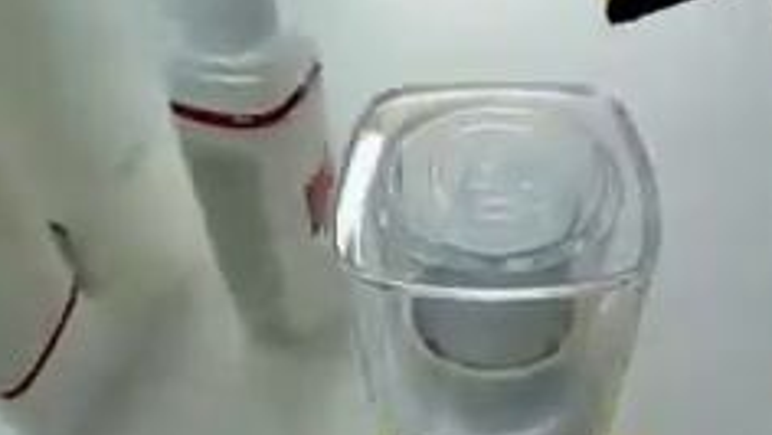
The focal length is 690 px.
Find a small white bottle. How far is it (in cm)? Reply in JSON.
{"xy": [246, 73], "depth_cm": 12.6}
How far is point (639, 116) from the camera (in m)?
0.276
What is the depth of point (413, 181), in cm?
6.2
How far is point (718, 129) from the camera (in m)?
0.272
